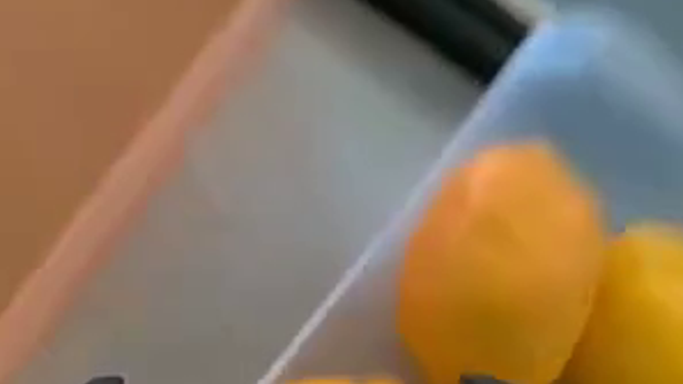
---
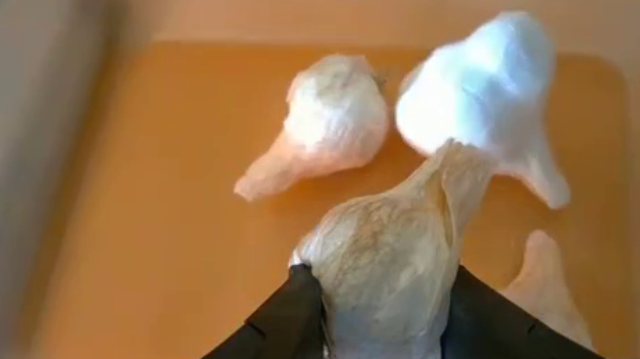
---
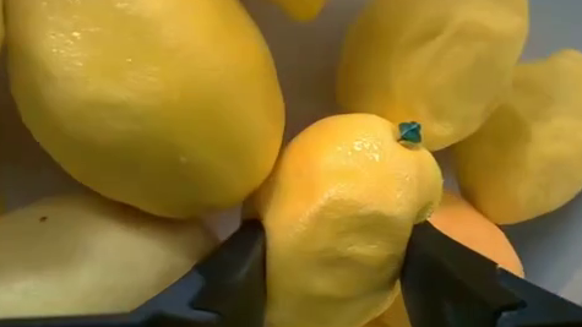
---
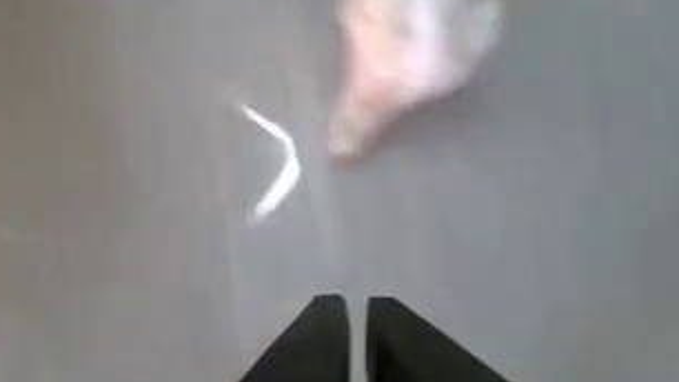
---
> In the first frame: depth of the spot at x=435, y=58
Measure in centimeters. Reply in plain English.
I'd say 26.2 centimetres.
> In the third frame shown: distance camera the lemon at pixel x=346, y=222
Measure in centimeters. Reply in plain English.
Looks like 8.8 centimetres.
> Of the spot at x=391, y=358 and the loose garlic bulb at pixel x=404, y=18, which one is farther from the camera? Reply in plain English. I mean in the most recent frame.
The loose garlic bulb at pixel x=404, y=18 is the more distant one.
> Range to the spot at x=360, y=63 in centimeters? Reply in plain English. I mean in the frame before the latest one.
Around 11.4 centimetres.
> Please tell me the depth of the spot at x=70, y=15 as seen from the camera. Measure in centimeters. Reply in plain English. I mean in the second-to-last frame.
It's roughly 7.1 centimetres from the lens.
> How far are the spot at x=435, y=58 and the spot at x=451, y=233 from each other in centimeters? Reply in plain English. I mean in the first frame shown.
approx 8.6 centimetres
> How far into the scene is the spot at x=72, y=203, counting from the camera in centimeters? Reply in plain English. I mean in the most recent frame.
I'd estimate 19.8 centimetres.
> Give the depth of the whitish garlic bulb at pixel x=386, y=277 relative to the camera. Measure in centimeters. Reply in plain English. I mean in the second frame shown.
8.8 centimetres or so.
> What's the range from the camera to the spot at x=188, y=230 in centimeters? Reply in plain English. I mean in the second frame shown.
Somewhere near 19.1 centimetres.
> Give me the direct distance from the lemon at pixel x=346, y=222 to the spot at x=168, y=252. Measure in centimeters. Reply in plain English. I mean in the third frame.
Somewhere around 4.1 centimetres.
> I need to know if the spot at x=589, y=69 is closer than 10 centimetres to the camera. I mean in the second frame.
No.
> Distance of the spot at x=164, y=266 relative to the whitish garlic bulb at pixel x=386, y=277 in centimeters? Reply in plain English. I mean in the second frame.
Around 12.7 centimetres, point to point.
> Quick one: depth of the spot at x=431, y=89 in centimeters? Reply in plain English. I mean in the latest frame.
Roughly 19.6 centimetres.
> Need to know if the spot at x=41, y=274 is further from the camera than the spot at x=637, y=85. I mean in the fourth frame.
No.
